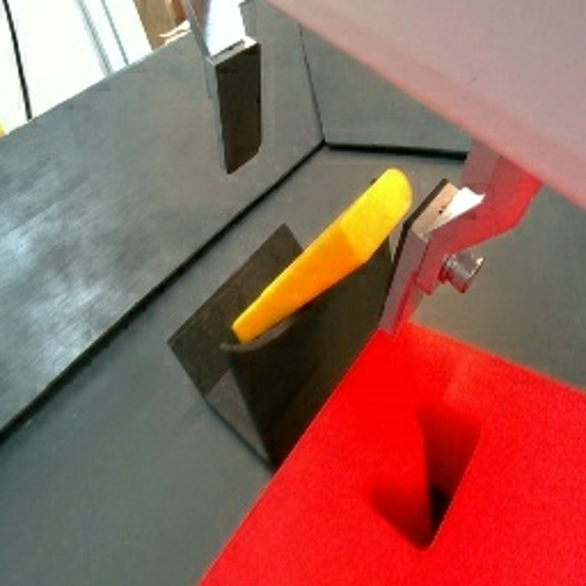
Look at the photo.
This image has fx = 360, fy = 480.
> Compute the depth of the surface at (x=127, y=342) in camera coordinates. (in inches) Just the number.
13.3
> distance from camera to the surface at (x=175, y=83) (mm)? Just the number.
440
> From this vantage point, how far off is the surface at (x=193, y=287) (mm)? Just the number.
361
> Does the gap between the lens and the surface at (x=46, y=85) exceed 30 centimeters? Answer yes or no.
yes
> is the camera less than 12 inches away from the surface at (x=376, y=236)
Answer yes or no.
yes
